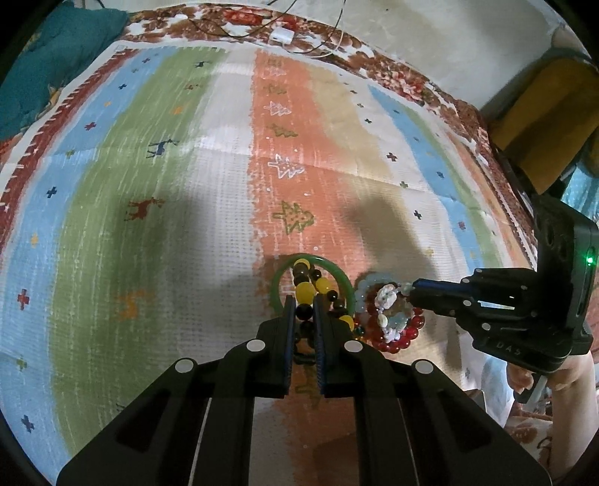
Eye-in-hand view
Which of the spot at [298, 67] and the spot at [350, 180] is at the greater distance from the camera?
Answer:
the spot at [298, 67]
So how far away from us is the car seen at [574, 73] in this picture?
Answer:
no car in this image
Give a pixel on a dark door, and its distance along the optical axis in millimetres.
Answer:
not in frame
Do you see a striped mat anywhere?
Answer:
yes
Depth of the spot at [328, 51] from the viewer?
Answer:
about 530 millimetres
